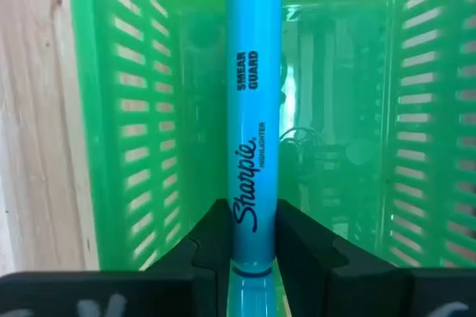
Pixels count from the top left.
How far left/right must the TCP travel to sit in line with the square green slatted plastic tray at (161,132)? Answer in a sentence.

To be in line with the square green slatted plastic tray at (161,132), the fingertips should slide 1.5 in to the left.

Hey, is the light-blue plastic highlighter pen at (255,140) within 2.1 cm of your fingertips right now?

no

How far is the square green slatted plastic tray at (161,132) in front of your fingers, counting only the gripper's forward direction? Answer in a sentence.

Along the gripper's pointing direction, the square green slatted plastic tray at (161,132) lies ahead of the fingertips by 0.9 in.

